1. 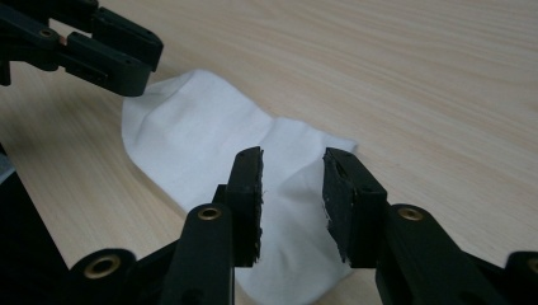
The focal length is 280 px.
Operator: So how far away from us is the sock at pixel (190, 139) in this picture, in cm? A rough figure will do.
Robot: 19 cm.
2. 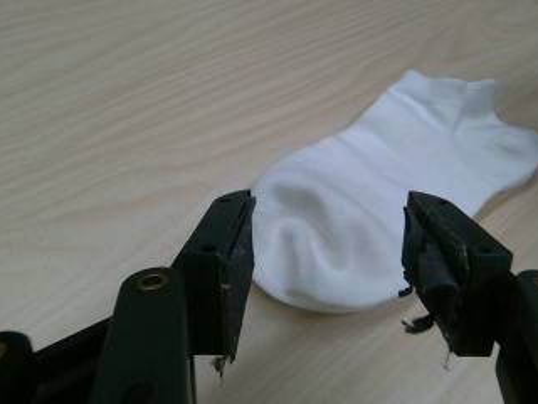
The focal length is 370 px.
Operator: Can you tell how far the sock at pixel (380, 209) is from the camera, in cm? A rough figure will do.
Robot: 16 cm.
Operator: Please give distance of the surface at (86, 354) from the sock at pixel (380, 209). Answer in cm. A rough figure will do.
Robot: 13 cm.
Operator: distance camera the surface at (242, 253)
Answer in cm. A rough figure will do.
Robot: 8 cm.
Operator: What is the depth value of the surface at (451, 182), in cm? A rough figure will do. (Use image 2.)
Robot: 18 cm.
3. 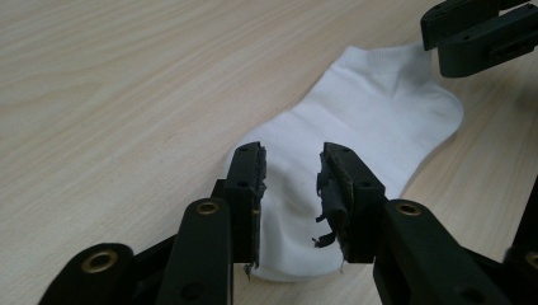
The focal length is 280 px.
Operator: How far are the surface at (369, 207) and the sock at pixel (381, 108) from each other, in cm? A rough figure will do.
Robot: 14 cm.
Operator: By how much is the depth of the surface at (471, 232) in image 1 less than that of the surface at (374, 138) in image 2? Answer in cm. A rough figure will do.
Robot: 6 cm.
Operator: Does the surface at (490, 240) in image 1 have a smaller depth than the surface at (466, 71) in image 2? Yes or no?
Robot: Yes.
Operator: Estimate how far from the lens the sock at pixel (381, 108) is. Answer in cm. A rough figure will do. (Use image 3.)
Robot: 19 cm.
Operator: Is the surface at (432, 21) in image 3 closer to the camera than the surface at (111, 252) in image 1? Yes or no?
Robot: No.
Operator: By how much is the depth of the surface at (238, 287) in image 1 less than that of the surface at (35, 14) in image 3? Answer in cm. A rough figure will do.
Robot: 6 cm.
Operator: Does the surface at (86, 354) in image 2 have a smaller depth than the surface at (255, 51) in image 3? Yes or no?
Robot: Yes.
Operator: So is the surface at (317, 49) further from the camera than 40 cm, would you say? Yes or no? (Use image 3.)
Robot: No.
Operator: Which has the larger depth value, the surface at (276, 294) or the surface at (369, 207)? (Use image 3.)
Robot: The surface at (276, 294).
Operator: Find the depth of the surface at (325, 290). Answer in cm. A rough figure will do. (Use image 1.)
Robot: 13 cm.
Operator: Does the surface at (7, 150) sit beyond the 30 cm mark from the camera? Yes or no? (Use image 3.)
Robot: No.
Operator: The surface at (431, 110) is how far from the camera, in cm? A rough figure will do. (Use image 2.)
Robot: 20 cm.
